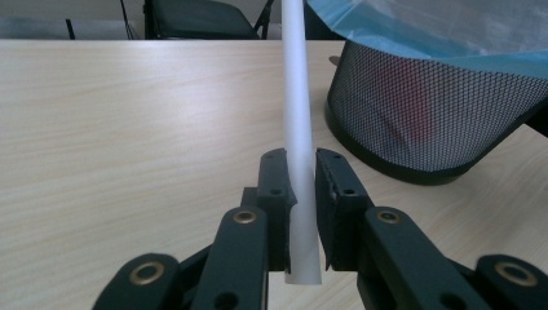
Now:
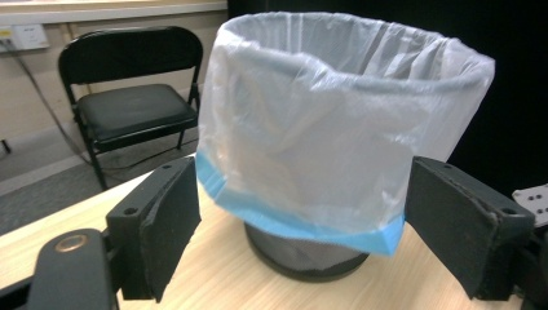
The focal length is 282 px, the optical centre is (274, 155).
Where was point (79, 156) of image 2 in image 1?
hidden
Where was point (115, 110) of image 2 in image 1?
[183, 13]
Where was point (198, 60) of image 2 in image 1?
out of view
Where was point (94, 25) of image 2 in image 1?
out of view
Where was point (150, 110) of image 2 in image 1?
[216, 23]
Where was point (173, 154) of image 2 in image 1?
hidden
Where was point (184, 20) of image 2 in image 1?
out of view
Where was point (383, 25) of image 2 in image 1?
out of view
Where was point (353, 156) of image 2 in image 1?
out of view
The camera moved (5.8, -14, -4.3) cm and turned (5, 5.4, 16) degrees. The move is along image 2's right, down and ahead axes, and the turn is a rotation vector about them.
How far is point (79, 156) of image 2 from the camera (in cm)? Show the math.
Match in image 1: hidden, so can't triangulate
Depth by eye ≈ 146.0 cm
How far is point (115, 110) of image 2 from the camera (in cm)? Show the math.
Match in image 1: (183, 13)
Lens distortion: small
Corrected for the turn = (183, 13) rotated by (-5, -5.4, -16) degrees = (124, 71)
Parallax in y = 71 − 110 = -39 px
Pixels from centre = 71 − 155 = -84 px
Depth = (focal length × move down − pixels from centre × move ahead) ÷ parallax = (282 × (-14) − (-84) × (-4.3)) ÷ (-39) = (-3948 − 361.2) ÷ (-39) = -4309.2 ÷ (-39) = 110.5 cm
